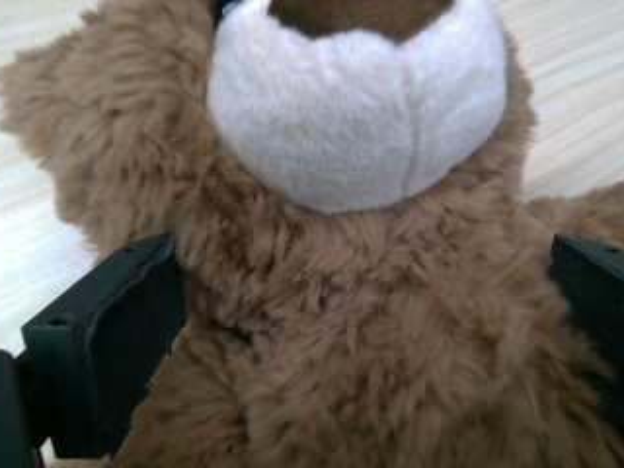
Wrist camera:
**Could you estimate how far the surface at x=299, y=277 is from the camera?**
Somewhere near 4.0 inches.

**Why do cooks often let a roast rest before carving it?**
So it keeps its juices

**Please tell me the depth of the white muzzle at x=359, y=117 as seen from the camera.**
Close to 3.4 inches.

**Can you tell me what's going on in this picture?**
A fluffy brown stuffed animal with a white muzzle lies on a light surface, with black gripper fingers on either side of it.

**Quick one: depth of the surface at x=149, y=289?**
That's 3.3 inches.

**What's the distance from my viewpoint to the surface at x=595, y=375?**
Around 3.3 inches.

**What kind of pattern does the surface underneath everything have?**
It has a pale, streaky wood-grain pattern.

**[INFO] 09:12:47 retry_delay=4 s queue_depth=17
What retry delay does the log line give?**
The retry delay is 4 s.

